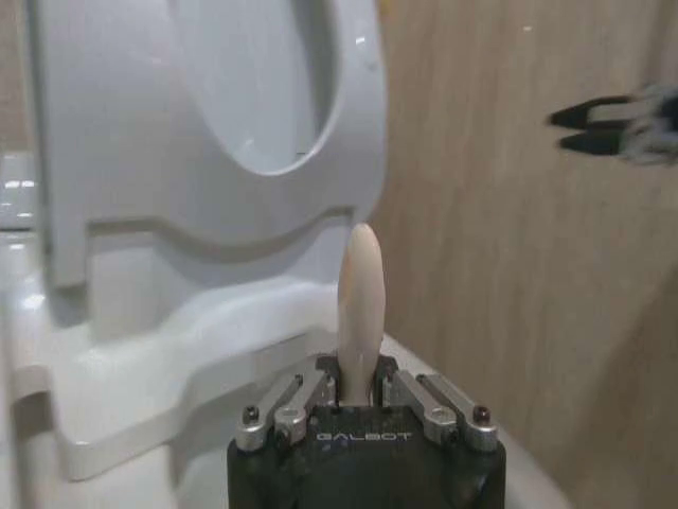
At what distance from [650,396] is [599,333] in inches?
3.88

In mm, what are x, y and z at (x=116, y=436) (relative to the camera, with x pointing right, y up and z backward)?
(-186, -109, -278)

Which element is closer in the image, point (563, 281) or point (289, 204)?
point (289, 204)

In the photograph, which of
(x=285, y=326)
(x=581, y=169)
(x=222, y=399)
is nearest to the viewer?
(x=222, y=399)

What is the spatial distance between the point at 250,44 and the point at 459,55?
482 millimetres

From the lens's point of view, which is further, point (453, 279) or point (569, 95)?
point (453, 279)

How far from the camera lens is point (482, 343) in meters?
0.740

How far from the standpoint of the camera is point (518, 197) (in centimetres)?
66.9

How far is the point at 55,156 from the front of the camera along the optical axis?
0.827 feet

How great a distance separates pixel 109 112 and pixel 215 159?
87mm

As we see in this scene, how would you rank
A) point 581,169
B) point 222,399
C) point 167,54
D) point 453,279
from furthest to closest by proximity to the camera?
1. point 453,279
2. point 581,169
3. point 222,399
4. point 167,54

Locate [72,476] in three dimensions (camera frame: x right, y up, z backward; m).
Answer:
(-0.207, -0.125, -0.260)

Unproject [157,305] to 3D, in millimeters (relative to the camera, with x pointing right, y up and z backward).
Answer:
(-186, -36, -340)

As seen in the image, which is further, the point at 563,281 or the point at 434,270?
the point at 434,270

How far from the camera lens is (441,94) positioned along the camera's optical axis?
0.750 m

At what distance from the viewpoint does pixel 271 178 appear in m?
0.372

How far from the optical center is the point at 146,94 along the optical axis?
275mm

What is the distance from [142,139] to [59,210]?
7.3 centimetres

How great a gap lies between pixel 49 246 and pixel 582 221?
0.740m

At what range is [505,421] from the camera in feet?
2.404

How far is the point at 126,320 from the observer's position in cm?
32.2

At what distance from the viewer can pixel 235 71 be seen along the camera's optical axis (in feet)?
1.328

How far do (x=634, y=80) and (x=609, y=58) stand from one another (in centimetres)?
4.5
